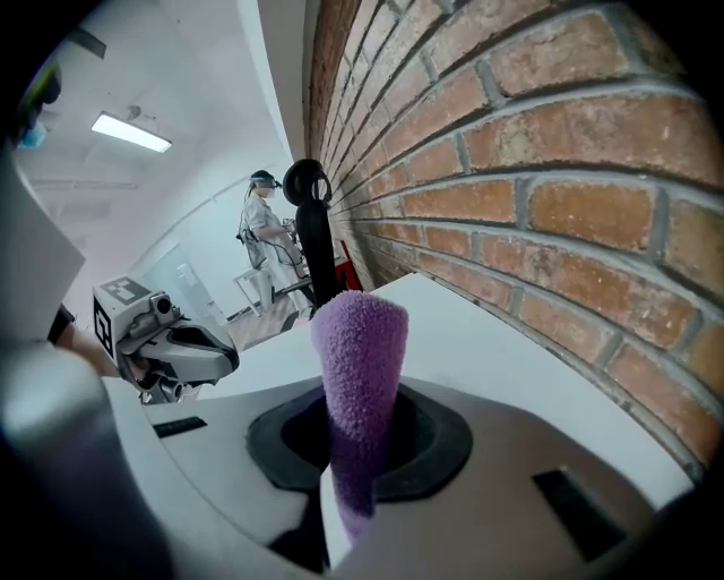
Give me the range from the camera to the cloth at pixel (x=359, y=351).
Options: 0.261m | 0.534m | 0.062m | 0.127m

0.062m

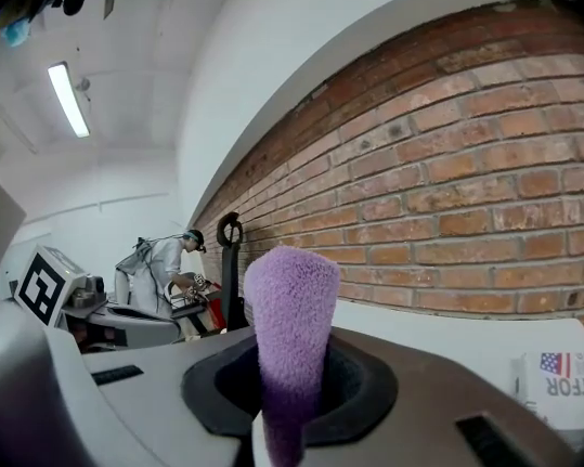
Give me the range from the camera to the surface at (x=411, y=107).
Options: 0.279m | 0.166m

0.279m

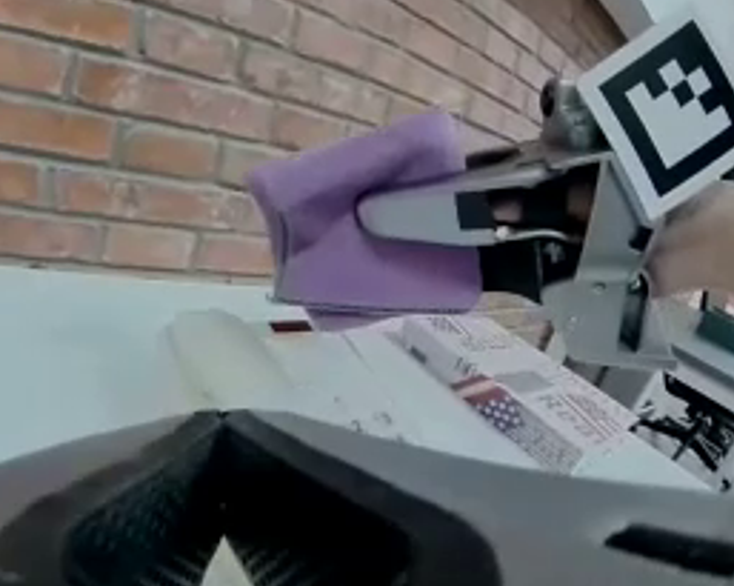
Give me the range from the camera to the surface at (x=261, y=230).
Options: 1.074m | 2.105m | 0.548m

0.548m

